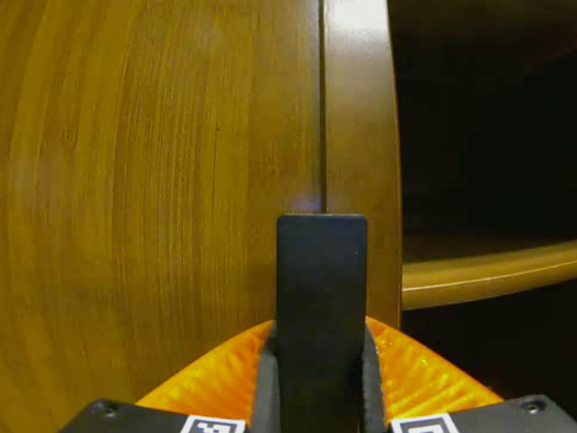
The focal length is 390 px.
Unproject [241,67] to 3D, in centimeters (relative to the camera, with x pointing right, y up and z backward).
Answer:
(-2.1, 7.2, -15.1)

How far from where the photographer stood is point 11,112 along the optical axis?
0.143 m

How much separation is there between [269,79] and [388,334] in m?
0.126

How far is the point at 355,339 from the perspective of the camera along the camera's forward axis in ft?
0.390

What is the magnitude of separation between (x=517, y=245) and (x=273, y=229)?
242 millimetres

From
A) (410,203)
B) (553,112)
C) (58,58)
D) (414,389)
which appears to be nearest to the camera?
(414,389)

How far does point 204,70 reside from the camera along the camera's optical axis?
0.150 metres

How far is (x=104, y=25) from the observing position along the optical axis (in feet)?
0.477

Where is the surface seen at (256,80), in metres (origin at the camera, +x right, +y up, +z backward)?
(-0.014, 0.066, -0.152)

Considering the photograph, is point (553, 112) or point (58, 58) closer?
point (58, 58)

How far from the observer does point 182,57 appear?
0.490 ft

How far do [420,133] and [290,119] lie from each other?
385 mm

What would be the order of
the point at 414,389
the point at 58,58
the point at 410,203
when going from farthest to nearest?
the point at 410,203 → the point at 58,58 → the point at 414,389

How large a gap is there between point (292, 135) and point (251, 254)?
59 millimetres

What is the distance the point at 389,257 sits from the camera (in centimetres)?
15.7

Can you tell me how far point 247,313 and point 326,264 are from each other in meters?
0.056

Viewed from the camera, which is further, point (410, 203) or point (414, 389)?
point (410, 203)

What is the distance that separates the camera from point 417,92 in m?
0.474

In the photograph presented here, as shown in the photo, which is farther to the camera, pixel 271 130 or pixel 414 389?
pixel 271 130

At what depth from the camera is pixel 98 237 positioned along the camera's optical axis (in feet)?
0.495

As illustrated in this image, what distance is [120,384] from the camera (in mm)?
155

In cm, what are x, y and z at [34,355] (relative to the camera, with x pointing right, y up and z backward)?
(-12.9, -8.9, -15.1)

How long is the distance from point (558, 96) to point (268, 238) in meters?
0.396
